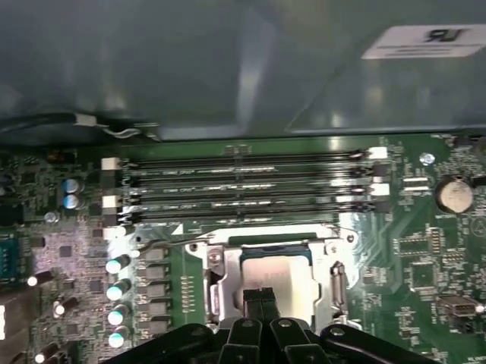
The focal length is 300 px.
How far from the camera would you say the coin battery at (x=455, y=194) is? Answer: 18 centimeters
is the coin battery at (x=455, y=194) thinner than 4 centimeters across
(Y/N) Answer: Y
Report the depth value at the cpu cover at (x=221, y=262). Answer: 18 centimeters
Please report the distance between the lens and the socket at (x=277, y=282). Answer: 17 centimeters
